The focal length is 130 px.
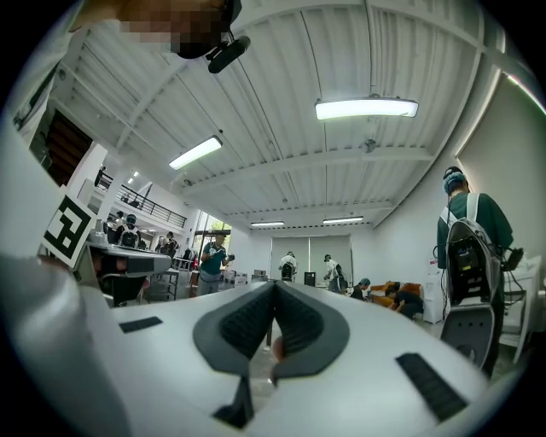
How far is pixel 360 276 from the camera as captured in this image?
13.371 feet

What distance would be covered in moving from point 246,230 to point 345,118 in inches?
198.96

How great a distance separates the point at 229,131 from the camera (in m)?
1.630

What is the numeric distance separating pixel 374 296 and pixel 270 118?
489.8 centimetres

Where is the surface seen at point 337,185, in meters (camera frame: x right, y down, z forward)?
(1.386, -0.751, 2.699)

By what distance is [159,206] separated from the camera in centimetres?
555.7

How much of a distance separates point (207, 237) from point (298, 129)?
6521 mm

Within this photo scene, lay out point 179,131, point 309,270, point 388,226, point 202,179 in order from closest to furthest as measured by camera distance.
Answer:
point 179,131 < point 202,179 < point 388,226 < point 309,270

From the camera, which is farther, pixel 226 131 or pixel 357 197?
pixel 357 197

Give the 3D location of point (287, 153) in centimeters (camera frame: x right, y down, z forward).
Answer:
(18.2, -109.3, 199.8)

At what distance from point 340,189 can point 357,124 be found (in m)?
1.660

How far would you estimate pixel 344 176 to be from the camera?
2.379 metres

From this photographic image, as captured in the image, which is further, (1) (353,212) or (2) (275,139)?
(1) (353,212)

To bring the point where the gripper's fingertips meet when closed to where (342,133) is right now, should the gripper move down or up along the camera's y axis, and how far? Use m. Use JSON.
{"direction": "up", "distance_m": 1.282}

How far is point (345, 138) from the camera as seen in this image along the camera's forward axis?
5.250 feet

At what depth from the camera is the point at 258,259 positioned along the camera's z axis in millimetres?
5422

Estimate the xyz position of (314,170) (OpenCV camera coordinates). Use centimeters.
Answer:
(73.4, -93.3, 232.6)

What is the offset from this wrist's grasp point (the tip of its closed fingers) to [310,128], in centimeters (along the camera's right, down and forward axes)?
(47.8, -130.9, 143.3)

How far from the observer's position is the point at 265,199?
350.3cm

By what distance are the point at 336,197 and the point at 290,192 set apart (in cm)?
123.5

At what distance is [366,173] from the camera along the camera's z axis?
2206 mm

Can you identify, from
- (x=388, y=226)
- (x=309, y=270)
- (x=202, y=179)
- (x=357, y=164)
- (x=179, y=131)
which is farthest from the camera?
(x=309, y=270)

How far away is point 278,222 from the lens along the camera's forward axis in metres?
4.227

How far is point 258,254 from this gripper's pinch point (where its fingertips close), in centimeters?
564.6

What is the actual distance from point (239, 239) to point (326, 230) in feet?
12.854

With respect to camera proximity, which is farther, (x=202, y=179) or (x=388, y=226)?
(x=388, y=226)

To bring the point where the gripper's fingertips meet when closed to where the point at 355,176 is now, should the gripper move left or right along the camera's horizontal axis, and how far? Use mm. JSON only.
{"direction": "right", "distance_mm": 1637}
